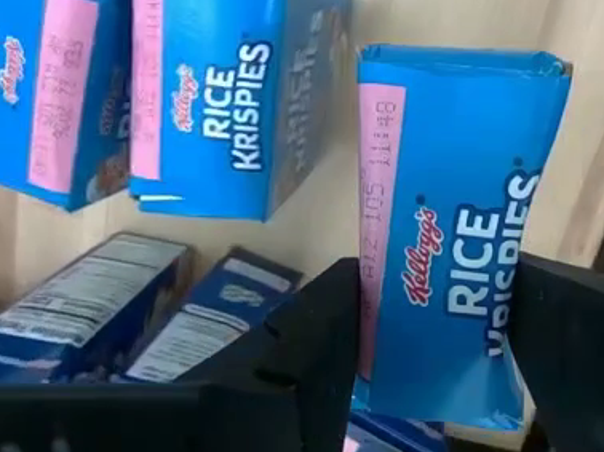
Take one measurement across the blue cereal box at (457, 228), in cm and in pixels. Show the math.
Real size ≈ 6.9 cm
Endpoints: (449, 420), (465, 50)
Size in the image = √((465 − 449)² + (420 − 50)²) = 370 px
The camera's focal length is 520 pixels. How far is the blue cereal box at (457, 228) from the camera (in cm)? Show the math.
Distance from the camera = focal length × real size ÷ size in the image = 520 × 6.9 ÷ 370 = 9.7 cm
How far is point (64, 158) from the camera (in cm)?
14.6
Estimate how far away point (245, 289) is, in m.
0.248
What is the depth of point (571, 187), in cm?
31.0
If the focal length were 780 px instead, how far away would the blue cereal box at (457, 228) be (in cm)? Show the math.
Distance from the camera = focal length × real size ÷ size in the image = 780 × 6.9 ÷ 370 = 14.5 cm
